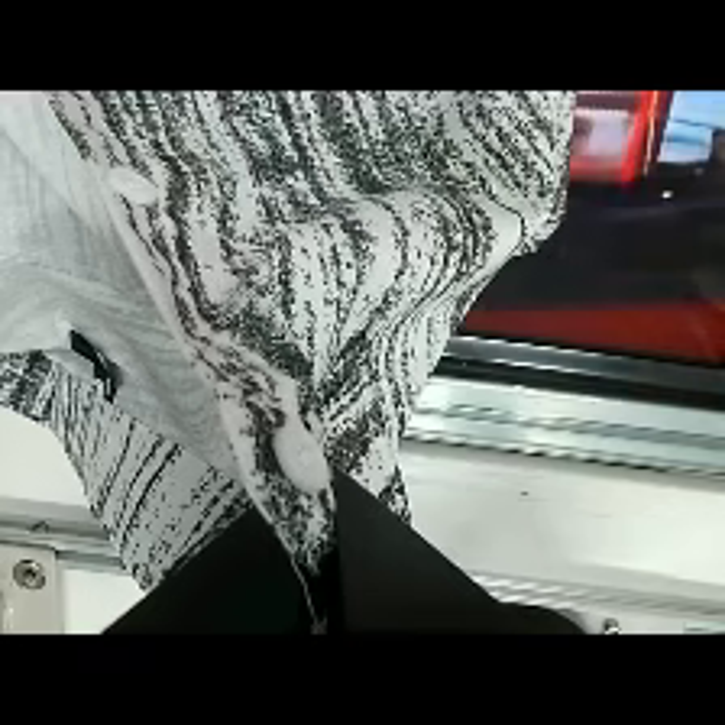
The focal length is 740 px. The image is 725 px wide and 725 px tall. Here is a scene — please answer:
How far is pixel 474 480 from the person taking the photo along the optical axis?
42.9 cm

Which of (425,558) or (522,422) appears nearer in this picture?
(425,558)

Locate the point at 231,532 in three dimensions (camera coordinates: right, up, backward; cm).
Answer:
(-1.3, -2.1, -11.8)

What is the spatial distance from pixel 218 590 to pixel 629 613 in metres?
0.426

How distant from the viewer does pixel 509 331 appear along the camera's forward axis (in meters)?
0.390

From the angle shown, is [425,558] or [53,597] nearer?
[425,558]

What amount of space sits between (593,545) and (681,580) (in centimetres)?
5.9

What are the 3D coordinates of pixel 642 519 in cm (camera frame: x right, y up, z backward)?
(19.1, -6.8, -43.3)

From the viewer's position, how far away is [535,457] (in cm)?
42.1

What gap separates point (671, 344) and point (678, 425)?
0.049 metres

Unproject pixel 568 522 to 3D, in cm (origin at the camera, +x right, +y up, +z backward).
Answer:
(14.9, -7.1, -43.7)

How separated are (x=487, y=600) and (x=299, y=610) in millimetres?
38

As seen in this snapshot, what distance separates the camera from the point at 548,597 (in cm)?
45.8

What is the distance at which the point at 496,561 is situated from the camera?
17.71 inches

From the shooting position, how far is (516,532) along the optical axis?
441 mm

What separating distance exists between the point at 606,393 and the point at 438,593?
1.106ft

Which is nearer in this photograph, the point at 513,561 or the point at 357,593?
the point at 357,593

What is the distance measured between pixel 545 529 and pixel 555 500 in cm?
2.0

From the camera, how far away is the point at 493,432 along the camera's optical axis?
0.416 metres

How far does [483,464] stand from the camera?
425 millimetres

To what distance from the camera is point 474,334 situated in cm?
39.1
